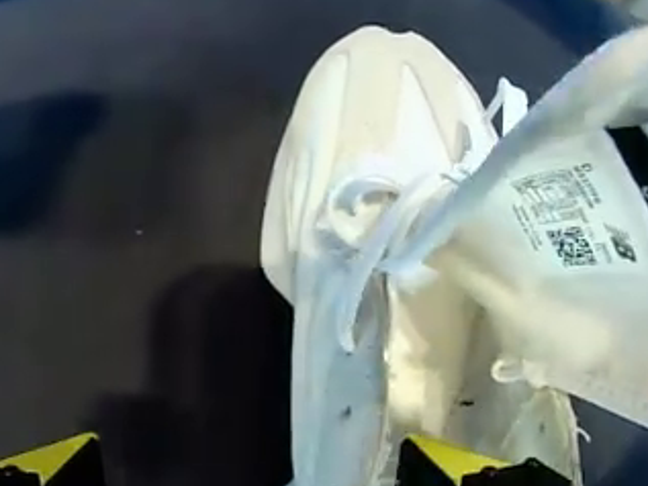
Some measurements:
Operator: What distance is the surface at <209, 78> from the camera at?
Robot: Approximately 0.213 m.
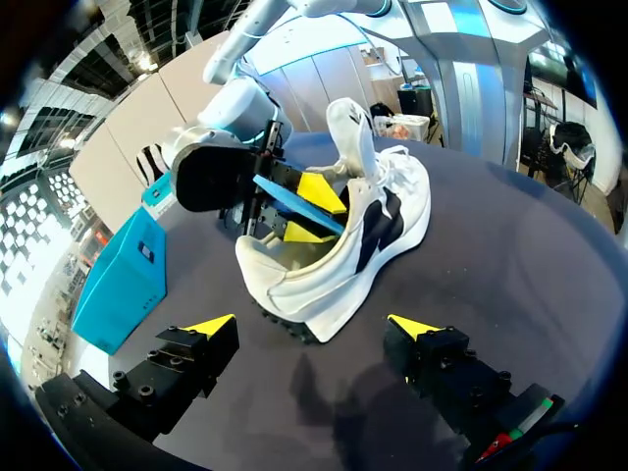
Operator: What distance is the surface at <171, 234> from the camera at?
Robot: Approximately 0.566 m.
